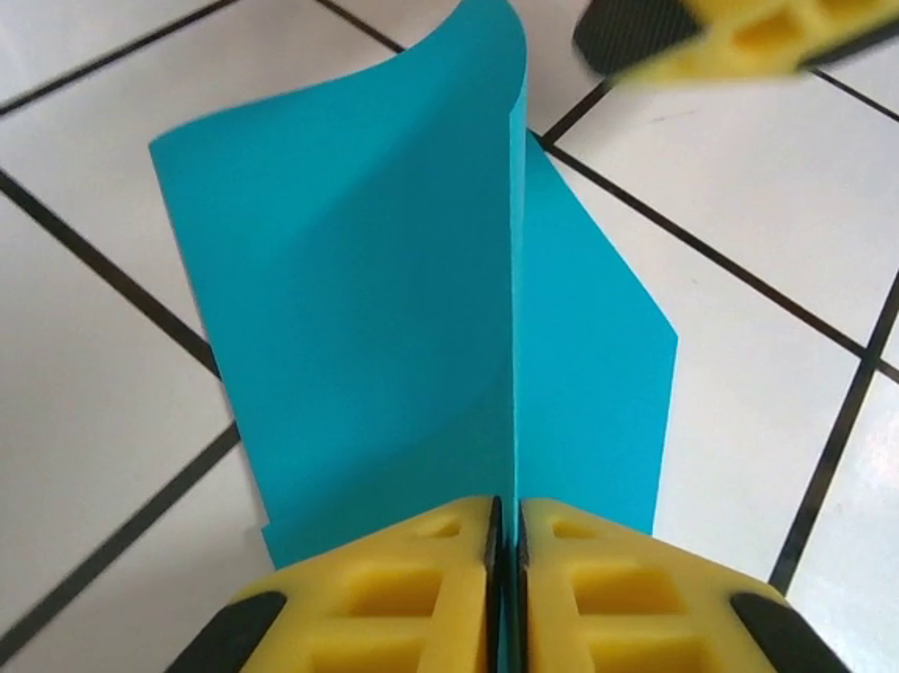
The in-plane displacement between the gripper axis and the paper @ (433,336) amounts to 1.6 cm to the left and 0.6 cm up.
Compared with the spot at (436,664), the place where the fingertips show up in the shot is higher.
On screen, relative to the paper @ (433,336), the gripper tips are lower.
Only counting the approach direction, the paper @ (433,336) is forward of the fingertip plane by 4.6 cm.
